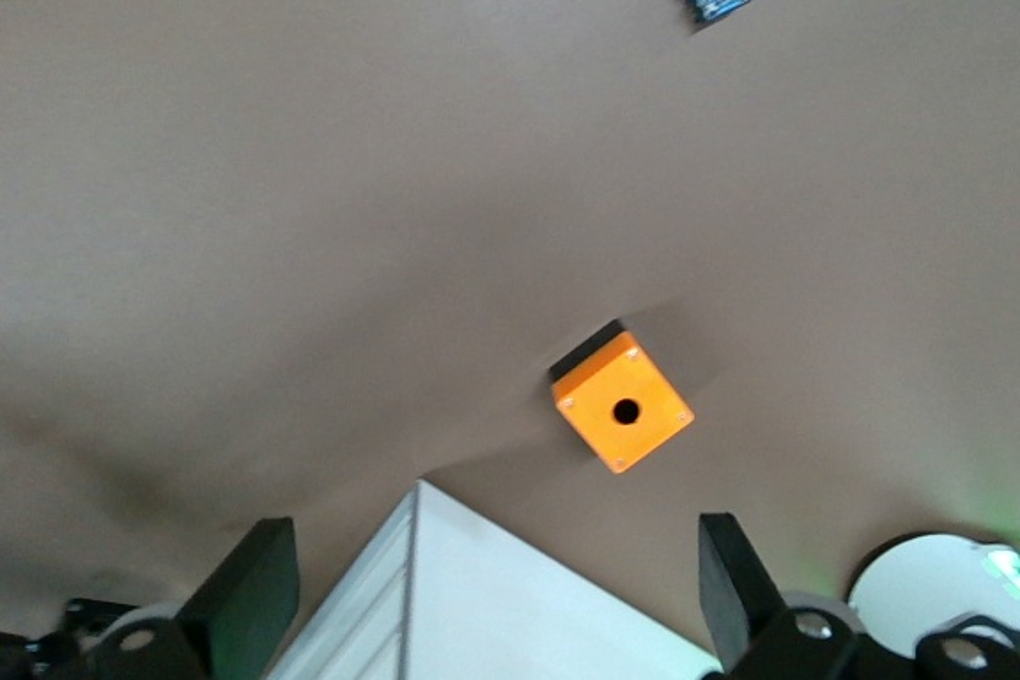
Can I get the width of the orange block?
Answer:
approx. 3 inches
